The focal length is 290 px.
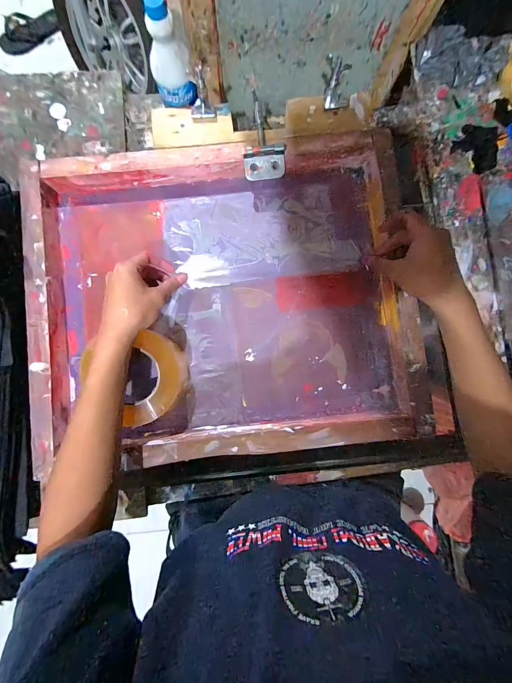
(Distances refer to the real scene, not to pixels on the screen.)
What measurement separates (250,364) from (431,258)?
28.2 cm

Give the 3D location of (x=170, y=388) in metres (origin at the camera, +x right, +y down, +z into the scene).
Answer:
(-0.118, 0.064, 0.400)

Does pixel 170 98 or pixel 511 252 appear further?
pixel 170 98

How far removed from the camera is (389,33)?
453 mm

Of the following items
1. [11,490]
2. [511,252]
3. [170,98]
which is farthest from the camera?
[170,98]

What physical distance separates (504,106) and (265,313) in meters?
0.538

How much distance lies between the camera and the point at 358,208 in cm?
44.7

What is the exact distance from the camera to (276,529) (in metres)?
0.286

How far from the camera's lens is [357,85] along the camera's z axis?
0.534m

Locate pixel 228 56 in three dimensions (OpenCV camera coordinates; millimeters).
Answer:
(-46, -481, 466)

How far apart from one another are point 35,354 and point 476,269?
26.70 inches

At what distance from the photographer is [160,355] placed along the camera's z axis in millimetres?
395

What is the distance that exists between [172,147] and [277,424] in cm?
44.2

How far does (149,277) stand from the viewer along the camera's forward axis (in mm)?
424

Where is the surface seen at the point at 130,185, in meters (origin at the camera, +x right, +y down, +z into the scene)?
(-0.193, -0.242, 0.436)

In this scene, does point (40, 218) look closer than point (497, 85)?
Yes

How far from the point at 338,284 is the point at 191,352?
0.252 metres

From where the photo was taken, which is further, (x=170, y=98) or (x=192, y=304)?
(x=170, y=98)

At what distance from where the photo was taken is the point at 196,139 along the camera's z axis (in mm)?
422

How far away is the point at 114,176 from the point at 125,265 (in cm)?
16.7

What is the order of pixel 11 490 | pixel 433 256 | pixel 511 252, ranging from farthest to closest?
1. pixel 511 252
2. pixel 11 490
3. pixel 433 256

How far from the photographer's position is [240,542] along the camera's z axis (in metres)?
0.284

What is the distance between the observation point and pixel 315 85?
1.716ft
